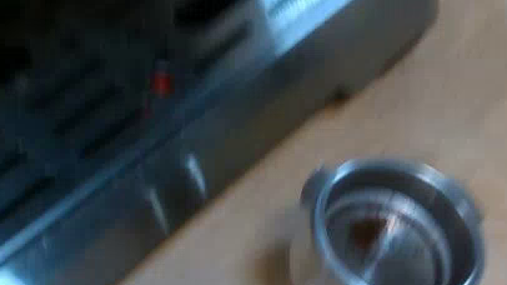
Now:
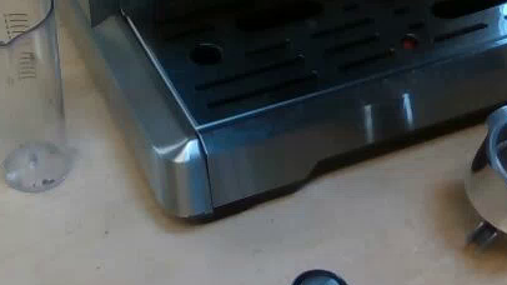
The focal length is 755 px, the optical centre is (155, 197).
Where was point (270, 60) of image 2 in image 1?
out of view
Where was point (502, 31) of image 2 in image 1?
[274, 33]
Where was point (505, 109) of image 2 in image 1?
[320, 173]
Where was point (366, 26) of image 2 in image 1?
[99, 72]
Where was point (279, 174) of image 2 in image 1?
out of view
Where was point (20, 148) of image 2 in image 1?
out of view
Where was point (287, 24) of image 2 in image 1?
out of view
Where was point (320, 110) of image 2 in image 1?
[73, 234]
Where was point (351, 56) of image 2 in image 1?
[92, 129]
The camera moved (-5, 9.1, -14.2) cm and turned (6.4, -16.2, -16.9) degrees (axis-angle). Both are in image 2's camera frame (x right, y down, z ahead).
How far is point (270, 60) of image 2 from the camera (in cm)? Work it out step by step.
Match in image 1: out of view, so can't triangulate
Estimated depth ≈ 42.8 cm
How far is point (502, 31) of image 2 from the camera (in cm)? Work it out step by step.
Match in image 1: (274, 33)
Lens distortion: small
With the camera's turn undone = (274, 33) rotated by (-6.4, 16.2, 16.9) degrees = (538, 185)
Parallax in y = 185 - 31 = 154 px
Pixels from centre = 185 - 197 = -12 px
Depth = (focal length × move down - pixels from centre × move ahead) / parallax = (755 × 9.1 - (-12) × (-14.2)) / 154 = (6870.5 - 170.4) / 154 = 6700.1 / 154 = 43.5 cm
